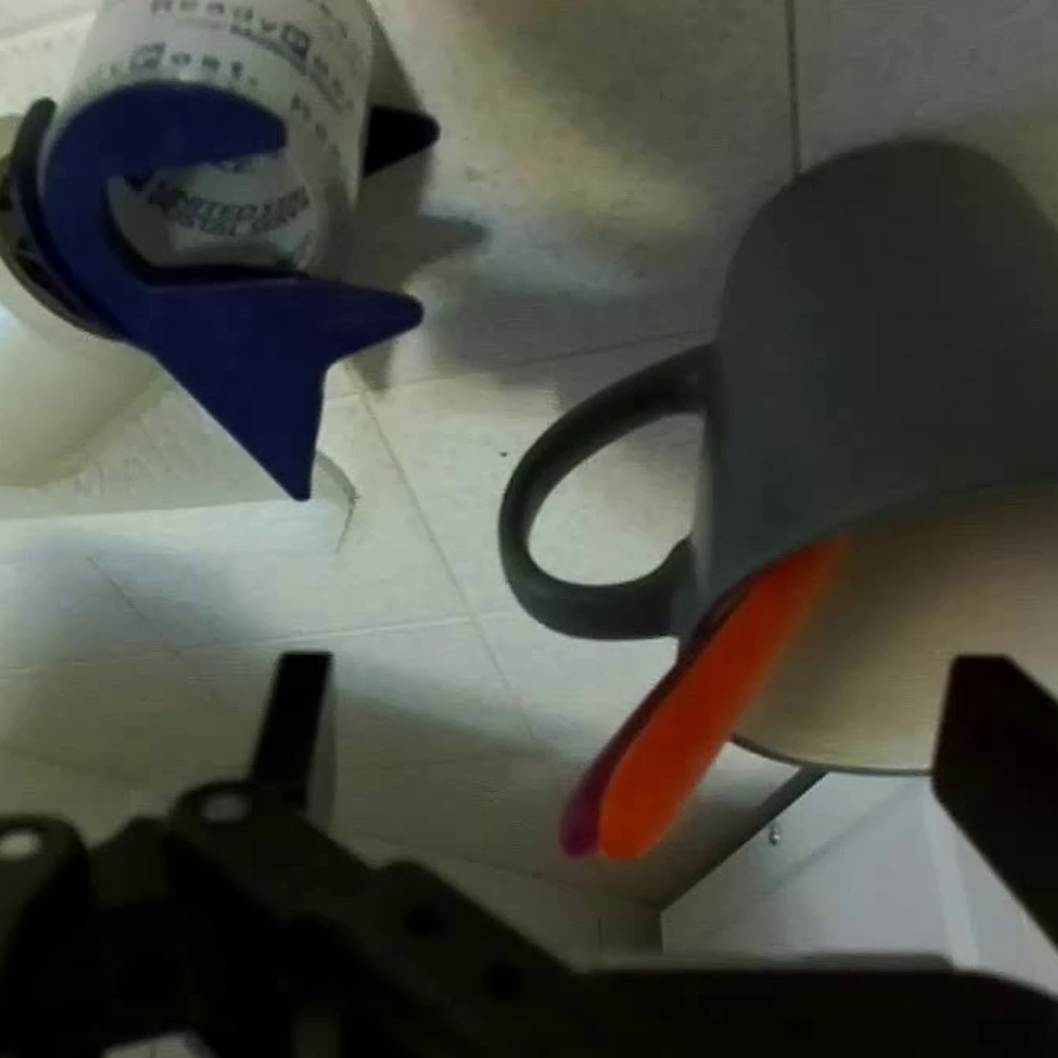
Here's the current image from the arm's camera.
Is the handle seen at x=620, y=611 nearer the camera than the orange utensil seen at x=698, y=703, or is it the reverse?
The orange utensil is closer to the camera.

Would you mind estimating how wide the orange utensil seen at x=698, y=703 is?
Looks like 1.2 centimeters.

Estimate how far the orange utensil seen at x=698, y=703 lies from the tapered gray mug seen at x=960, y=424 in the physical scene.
I'd say 5.6 centimeters.

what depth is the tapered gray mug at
17.0 centimeters, roughly.

